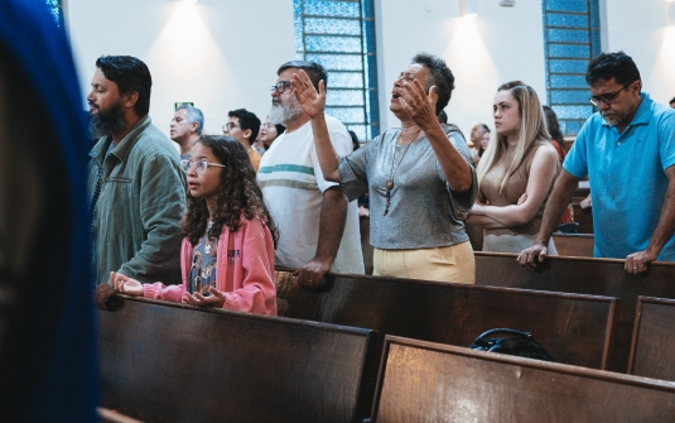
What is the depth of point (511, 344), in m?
2.40
